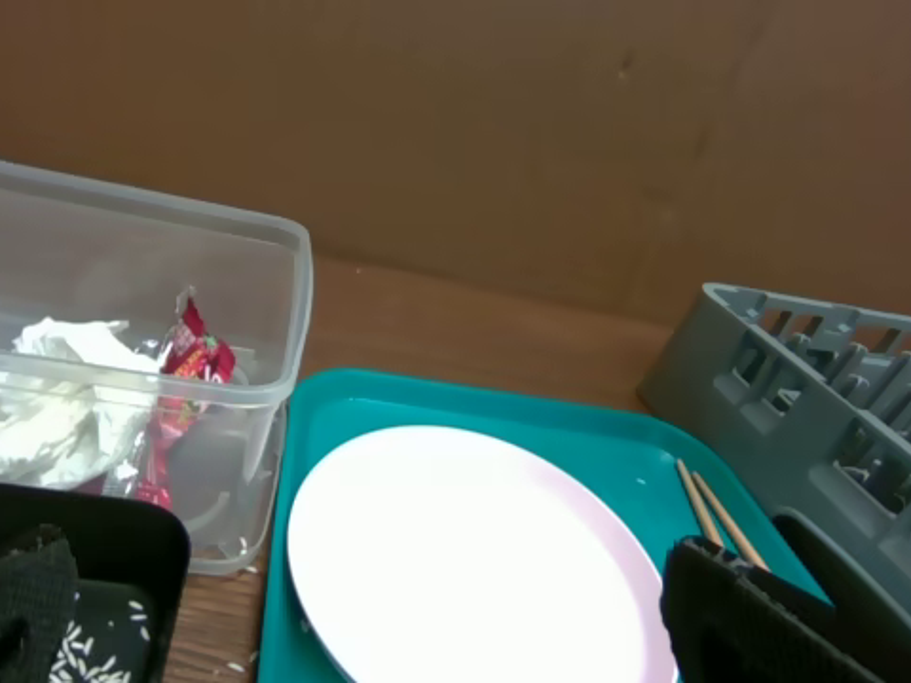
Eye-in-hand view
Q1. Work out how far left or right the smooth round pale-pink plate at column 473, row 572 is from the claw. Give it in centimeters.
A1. Taken left-right from the claw, the smooth round pale-pink plate at column 473, row 572 is located 5.1 centimeters to the right.

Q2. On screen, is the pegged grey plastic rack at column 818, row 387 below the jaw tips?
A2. No.

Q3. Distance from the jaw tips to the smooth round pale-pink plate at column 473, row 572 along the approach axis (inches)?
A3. The fingertips would draw even with the smooth round pale-pink plate at column 473, row 572 after a forward move of 6.0 inches.

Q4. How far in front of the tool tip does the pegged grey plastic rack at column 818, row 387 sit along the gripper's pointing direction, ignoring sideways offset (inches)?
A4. To be level with the pegged grey plastic rack at column 818, row 387, the gripper must still advance 9.8 inches.

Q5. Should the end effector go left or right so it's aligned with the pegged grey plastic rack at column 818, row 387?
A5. The side of the gripper that the pegged grey plastic rack at column 818, row 387 is on is the right.

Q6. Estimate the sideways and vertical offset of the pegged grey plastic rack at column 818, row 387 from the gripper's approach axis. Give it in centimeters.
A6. The in-plane displacement from the gripper axis to the pegged grey plastic rack at column 818, row 387 amounts to 27.0 centimeters to the right and 11.4 centimeters down.

